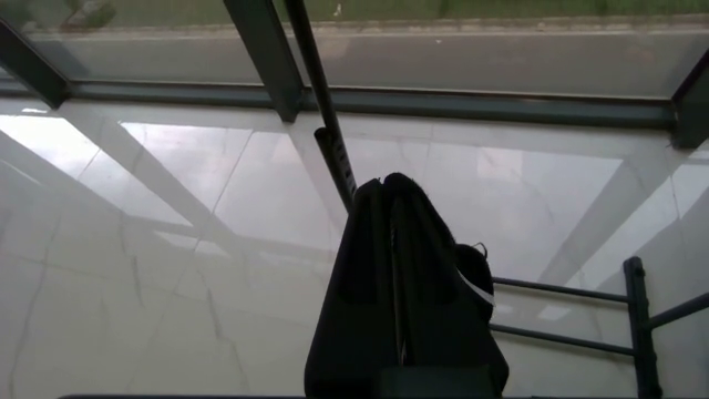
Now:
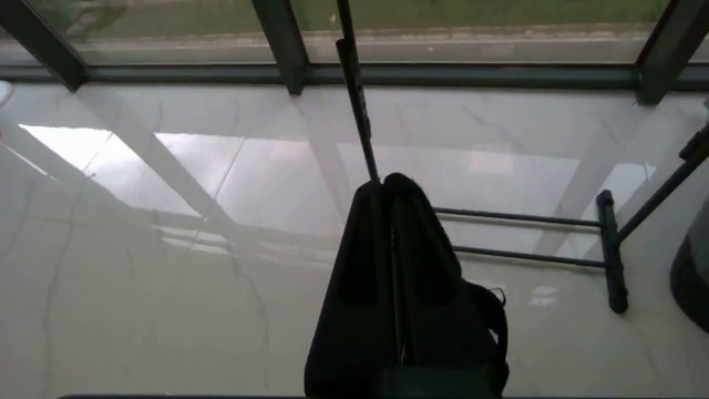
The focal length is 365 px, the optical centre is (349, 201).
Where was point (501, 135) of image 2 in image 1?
[515, 180]
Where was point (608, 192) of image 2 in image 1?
[638, 260]
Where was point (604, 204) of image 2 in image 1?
[633, 274]
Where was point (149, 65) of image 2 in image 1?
[133, 82]
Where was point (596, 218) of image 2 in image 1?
[623, 292]
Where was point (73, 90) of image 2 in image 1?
[55, 107]
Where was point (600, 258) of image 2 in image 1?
[628, 344]
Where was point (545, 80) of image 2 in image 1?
[567, 115]
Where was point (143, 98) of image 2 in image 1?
[127, 118]
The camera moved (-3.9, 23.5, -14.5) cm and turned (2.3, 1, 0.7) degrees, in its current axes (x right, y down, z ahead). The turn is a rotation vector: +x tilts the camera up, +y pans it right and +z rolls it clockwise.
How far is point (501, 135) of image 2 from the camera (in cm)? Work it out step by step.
Same point in image 1: (515, 180)
Lens distortion: small
Corrected for the turn = (515, 180) rotated by (-2.3, -1, -0.7) degrees = (507, 193)
Shift in y = 193 - 135 = 58 px
Pixels from centre = 193 - 201 = -8 px
Depth = (focal length * move down - pixels from centre * move ahead) / shift = (365 * 23.5 - (-8) * (-14.5)) / 58 = (8577.5 - 116) / 58 = 8461.5 / 58 = 145.9 cm
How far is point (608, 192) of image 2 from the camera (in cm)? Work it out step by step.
Same point in image 1: (638, 260)
Lens distortion: small
Corrected for the turn = (638, 260) rotated by (-2.3, -1, -0.7) degrees = (631, 271)
Shift in y = 271 - 192 = 79 px
Pixels from centre = 271 - 201 = 70 px
Depth = (focal length * move down - pixels from centre * move ahead) / shift = (365 * 23.5 - 70 * (-14.5)) / 79 = (8577.5 - (-1015)) / 79 = 9592.5 / 79 = 121.4 cm
